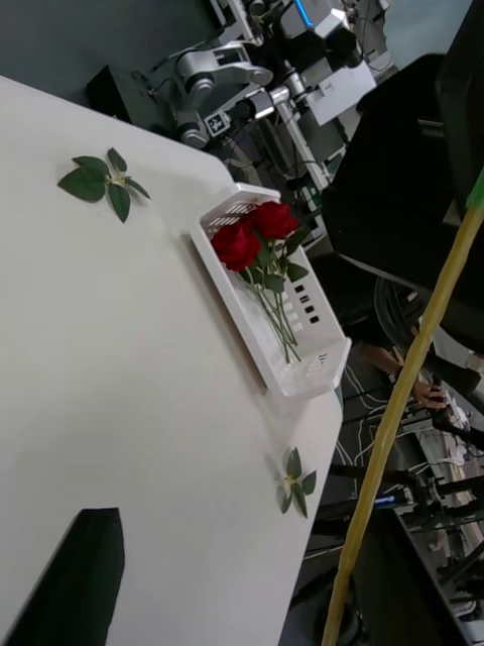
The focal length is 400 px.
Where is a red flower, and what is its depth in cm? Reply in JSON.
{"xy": [237, 247], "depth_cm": 64.4}
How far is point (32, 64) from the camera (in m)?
1.775
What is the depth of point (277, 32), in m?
1.889
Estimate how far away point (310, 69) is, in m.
1.892
